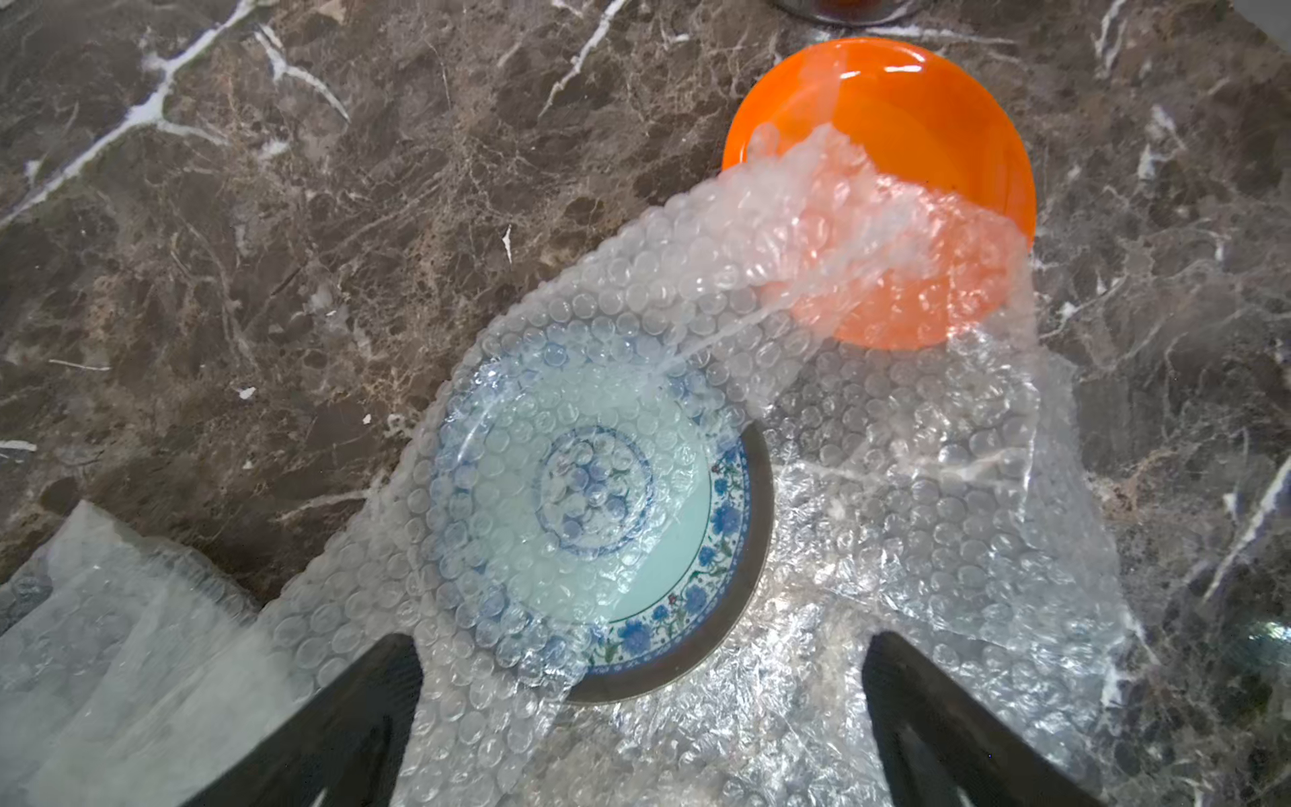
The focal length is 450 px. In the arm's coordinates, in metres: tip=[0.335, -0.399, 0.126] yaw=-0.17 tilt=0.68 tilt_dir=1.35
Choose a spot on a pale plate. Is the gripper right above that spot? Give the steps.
Pale plate: at (670, 559)
Spot straight below the gripper: (630, 579)
Gap right in the image ≈ 0.017 m
Gap up in the image ≈ 0.007 m
Image right, in the arm's axes = (cos(yaw), sin(yaw)) = (cos(-0.17), sin(-0.17)) = (0.986, -0.169)
Image up, in the arm's axes = (-sin(yaw), cos(yaw)) = (0.169, 0.986)
Move = gap right * image right + gap up * image up = 0.017 * (0.986, -0.169) + 0.007 * (0.169, 0.986) = (0.018, 0.004) m
Goal = tip + move = (0.335, -0.399) + (0.018, 0.004) = (0.353, -0.395) m
Length of the move = sqrt(0.018^2 + 0.004^2) = 0.018 m
Lined up (within 0.02 m)? 0.018 < 0.02, so yes
